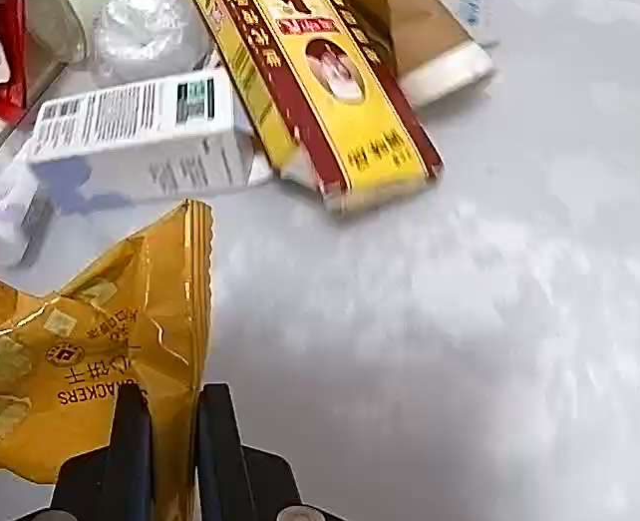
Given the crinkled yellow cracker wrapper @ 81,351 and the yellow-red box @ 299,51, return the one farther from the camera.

That would be the yellow-red box.

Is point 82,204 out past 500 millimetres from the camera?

No.

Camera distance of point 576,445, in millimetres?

About 188 millimetres.

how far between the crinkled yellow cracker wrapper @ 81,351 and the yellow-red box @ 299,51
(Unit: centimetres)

Roughly 14.4 centimetres.

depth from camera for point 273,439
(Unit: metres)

Looks like 0.194 metres.

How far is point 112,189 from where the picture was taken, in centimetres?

Somewhere near 23.5 centimetres.

